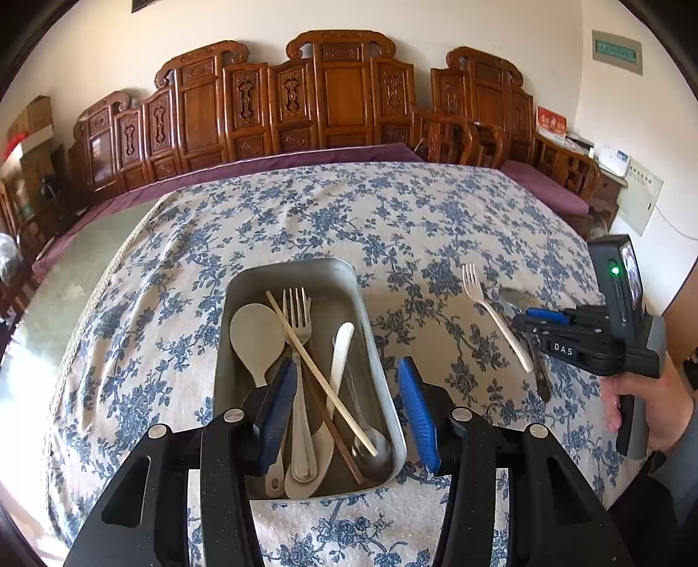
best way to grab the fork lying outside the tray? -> By the handle, not the tines
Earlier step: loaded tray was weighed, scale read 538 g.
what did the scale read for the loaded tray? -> 538 g
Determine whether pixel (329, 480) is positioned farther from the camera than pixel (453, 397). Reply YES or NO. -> NO.
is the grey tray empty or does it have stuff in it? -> It has several utensils in it.
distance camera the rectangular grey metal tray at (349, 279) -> 26.3 cm.
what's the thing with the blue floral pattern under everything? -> A tablecloth
